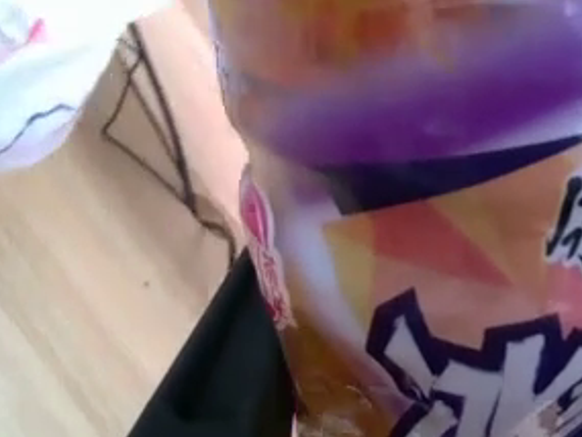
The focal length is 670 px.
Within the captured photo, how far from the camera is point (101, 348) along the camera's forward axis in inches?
12.32

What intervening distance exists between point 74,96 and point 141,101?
0.911ft

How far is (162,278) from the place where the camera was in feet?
1.306

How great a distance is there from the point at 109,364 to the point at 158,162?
0.227 meters

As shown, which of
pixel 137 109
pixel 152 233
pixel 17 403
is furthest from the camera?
pixel 137 109

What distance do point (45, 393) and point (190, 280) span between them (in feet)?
0.514

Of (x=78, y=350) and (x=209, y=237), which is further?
(x=209, y=237)

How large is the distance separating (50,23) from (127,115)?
7.60 inches

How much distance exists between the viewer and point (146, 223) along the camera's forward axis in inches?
16.94

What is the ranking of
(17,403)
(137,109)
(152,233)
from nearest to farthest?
(17,403)
(152,233)
(137,109)

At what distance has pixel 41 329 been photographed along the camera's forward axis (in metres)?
0.295

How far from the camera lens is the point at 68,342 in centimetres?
30.1

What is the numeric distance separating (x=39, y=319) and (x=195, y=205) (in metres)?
0.214

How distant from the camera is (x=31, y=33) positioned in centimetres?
33.5

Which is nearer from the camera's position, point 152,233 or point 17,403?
point 17,403

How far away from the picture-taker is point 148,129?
1.741ft

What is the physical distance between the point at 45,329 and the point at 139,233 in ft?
0.413

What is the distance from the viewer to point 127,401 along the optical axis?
30.1 centimetres

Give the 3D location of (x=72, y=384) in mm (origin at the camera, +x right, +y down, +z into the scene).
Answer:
(-87, 68, 284)

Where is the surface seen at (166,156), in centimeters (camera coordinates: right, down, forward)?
(-9.1, -4.6, 52.5)

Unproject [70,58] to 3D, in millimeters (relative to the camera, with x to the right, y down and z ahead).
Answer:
(-84, -62, 280)

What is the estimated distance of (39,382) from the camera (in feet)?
0.893
